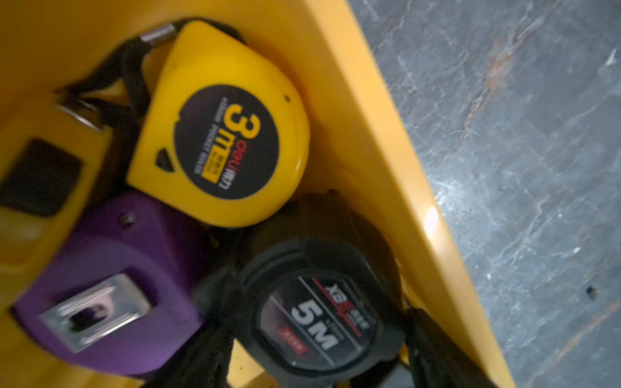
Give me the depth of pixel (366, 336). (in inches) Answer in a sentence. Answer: In camera coordinates, pixel (366, 336) has a depth of 3.1 inches.
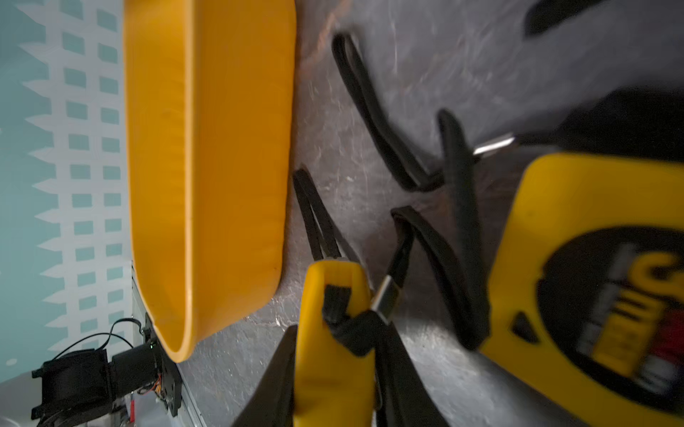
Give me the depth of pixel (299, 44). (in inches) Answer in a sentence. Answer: In camera coordinates, pixel (299, 44) has a depth of 6.1 inches.
